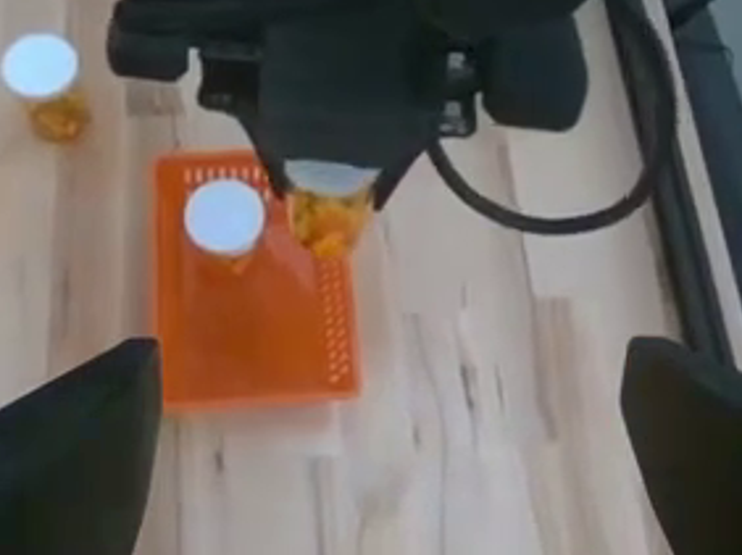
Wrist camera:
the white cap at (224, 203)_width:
1.8 in.
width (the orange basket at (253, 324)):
4.7 in.
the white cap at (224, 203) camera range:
19.2 in.
